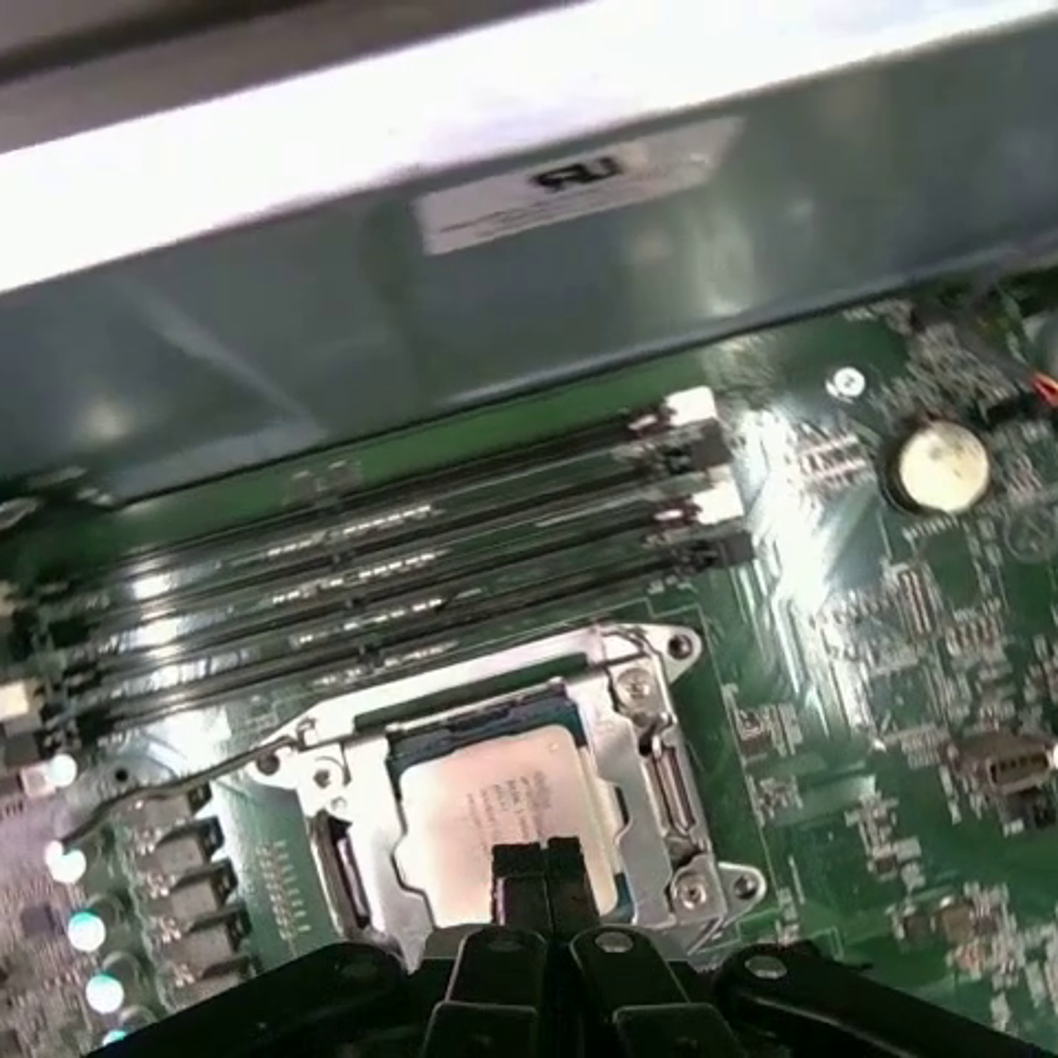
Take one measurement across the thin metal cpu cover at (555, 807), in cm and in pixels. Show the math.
Real span ≈ 8.2 cm
Endpoints: (321, 871), (689, 771)
Span in pixels = √((689 - 321)² + (871 - 771)²) = 381 px
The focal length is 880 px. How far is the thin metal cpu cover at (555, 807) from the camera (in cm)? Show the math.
Distance from the camera = focal length · real span / span in pixels = 880 · 8.2 / 381 = 18.9 cm
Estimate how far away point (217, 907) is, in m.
0.19
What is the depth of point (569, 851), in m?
0.15
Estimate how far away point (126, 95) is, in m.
0.04
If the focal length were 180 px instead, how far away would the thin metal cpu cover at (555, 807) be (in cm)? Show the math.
Distance from the camera = focal length · real span / span in pixels = 180 · 8.2 / 381 = 3.9 cm
